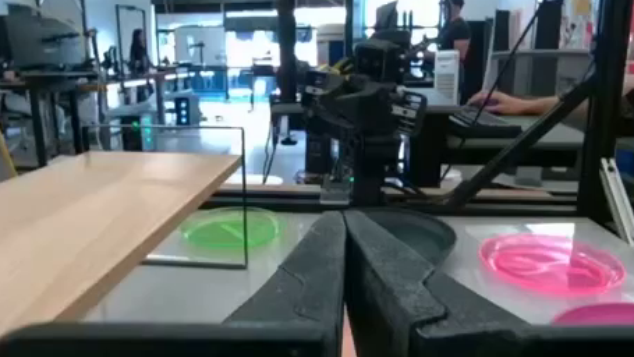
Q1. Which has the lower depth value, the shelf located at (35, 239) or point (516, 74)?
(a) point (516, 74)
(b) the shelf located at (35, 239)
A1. (b) the shelf located at (35, 239)

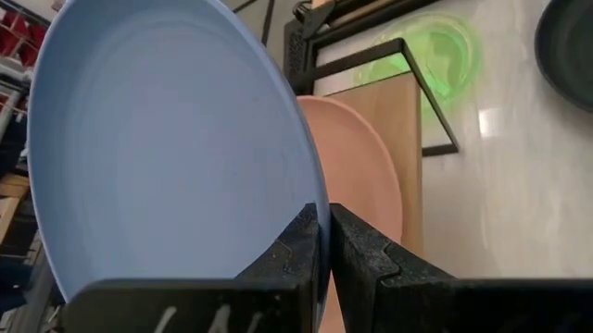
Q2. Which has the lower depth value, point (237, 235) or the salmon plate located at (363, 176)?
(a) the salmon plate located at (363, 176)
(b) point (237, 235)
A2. (b) point (237, 235)

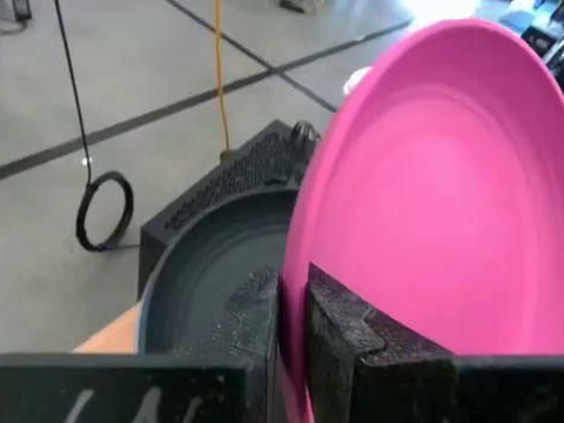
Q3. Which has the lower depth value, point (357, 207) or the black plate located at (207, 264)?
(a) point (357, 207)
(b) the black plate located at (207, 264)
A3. (a) point (357, 207)

